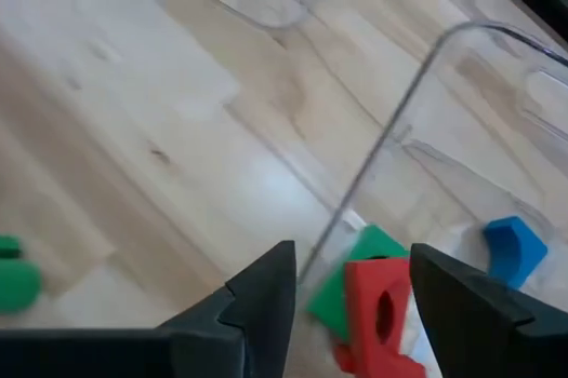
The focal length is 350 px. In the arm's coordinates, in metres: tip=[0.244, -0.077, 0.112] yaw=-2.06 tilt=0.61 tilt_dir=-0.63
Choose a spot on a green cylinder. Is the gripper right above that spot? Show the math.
Green cylinder: at (5, 280)
Spot straight below the gripper: (322, 270)
Offset right in the picture: about -0.170 m
Offset up in the picture: about -0.008 m
Picture right, in the arm's axes = (cos(yaw), sin(yaw)) = (cos(-2.06), sin(-2.06)) = (-0.470, -0.883)
Picture up, in the arm's axes = (-sin(yaw), cos(yaw)) = (0.883, -0.470)
Move = offset right * picture right + offset up * picture up = -0.170 * (-0.470, -0.883) + (-0.008) * (0.883, -0.470) = (0.073, 0.154) m
Goal = tip + move = (0.244, -0.077) + (0.073, 0.154) = (0.317, 0.077) m
Distance to move = sqrt(0.073^2 + 0.154^2) = 0.170 m
Lined up (within 0.02 m)? 0.170 >= 0.02, so no
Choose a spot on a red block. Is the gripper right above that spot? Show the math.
Red block: at (378, 281)
Spot straight below the gripper: (322, 270)
Offset right in the picture: about 0.022 m
Offset up in the picture: about -0.007 m
Picture right, in the arm's axes = (cos(yaw), sin(yaw)) = (cos(-2.06), sin(-2.06)) = (-0.470, -0.883)
Picture up, in the arm's axes = (-sin(yaw), cos(yaw)) = (0.883, -0.470)
Move = offset right * picture right + offset up * picture up = 0.022 * (-0.470, -0.883) + (-0.007) * (0.883, -0.470) = (-0.017, -0.016) m
Goal = tip + move = (0.244, -0.077) + (-0.017, -0.016) = (0.227, -0.093) m
Distance to move = sqrt((-0.017)^2 + (-0.016)^2) = 0.023 m
Lined up (within 0.02 m)? 0.023 >= 0.02, so no
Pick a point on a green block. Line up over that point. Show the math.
Green block: at (375, 244)
Spot straight below the gripper: (322, 270)
Offset right in the picture: about 0.027 m
Offset up in the picture: about 0.013 m
Picture right, in the arm's axes = (cos(yaw), sin(yaw)) = (cos(-2.06), sin(-2.06)) = (-0.470, -0.883)
Picture up, in the arm's axes = (-sin(yaw), cos(yaw)) = (0.883, -0.470)
Move = offset right * picture right + offset up * picture up = 0.027 * (-0.470, -0.883) + 0.013 * (0.883, -0.470) = (-0.001, -0.030) m
Goal = tip + move = (0.244, -0.077) + (-0.001, -0.030) = (0.243, -0.107) m
Distance to move = sqrt((-0.001)^2 + (-0.030)^2) = 0.030 m
Already lined up (within 0.02 m)? 0.030 >= 0.02, so no
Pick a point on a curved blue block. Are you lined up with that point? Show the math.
Curved blue block: at (517, 247)
Spot straight below the gripper: (322, 270)
Offset right in the picture: about 0.119 m
Offset up in the picture: about 0.013 m
Picture right, in the arm's axes = (cos(yaw), sin(yaw)) = (cos(-2.06), sin(-2.06)) = (-0.470, -0.883)
Picture up, in the arm's axes = (-sin(yaw), cos(yaw)) = (0.883, -0.470)
Move = offset right * picture right + offset up * picture up = 0.119 * (-0.470, -0.883) + 0.013 * (0.883, -0.470) = (-0.044, -0.111) m
Goal = tip + move = (0.244, -0.077) + (-0.044, -0.111) = (0.200, -0.188) m
Distance to move = sqrt((-0.044)^2 + (-0.111)^2) = 0.119 m
Lined up (within 0.02 m)? 0.119 >= 0.02, so no
